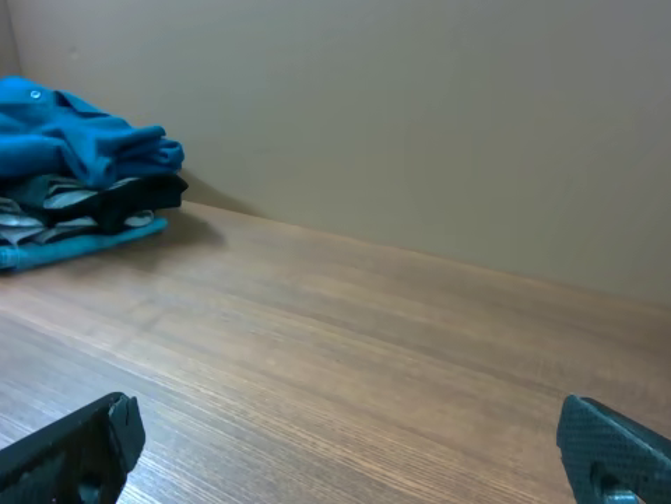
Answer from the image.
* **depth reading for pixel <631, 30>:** 17.6 inches.
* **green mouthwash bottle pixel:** Green mouthwash bottle not visible.
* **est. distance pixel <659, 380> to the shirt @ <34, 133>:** 29.0 inches.
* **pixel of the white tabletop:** Not in view.
